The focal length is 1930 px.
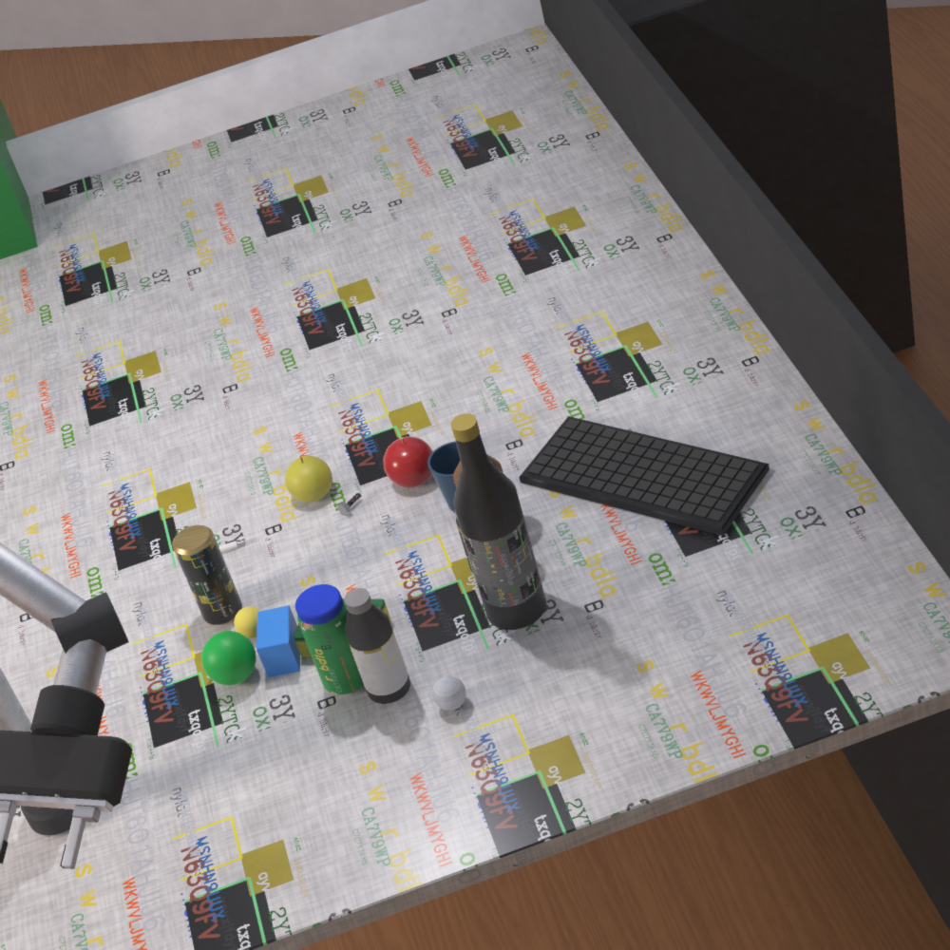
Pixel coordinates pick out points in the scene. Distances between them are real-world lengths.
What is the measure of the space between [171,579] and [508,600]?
504 millimetres

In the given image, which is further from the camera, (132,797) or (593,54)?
(593,54)

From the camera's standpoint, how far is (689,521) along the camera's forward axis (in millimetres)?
2404

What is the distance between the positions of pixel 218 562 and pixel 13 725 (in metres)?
0.36

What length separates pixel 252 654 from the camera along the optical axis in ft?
7.72

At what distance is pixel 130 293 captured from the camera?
310.3cm

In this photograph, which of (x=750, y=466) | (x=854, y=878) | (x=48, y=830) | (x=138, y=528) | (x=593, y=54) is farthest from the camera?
(x=593, y=54)

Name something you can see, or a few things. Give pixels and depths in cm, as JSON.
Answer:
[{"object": "jar", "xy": [328, 637], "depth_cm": 225.3}]

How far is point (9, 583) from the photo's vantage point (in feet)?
6.20

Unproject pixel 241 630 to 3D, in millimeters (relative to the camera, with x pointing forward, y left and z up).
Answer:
(2410, 292, -194)

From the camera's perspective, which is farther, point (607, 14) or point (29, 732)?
point (607, 14)

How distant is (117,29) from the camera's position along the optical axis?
5671 millimetres

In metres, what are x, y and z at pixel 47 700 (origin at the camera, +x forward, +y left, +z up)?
(1.841, 0.409, -0.216)

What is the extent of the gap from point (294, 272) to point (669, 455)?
822 mm

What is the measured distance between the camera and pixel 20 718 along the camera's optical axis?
215.6 cm

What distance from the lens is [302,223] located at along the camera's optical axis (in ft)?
10.33

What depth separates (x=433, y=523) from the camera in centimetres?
252.2

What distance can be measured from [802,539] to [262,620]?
67.0 cm
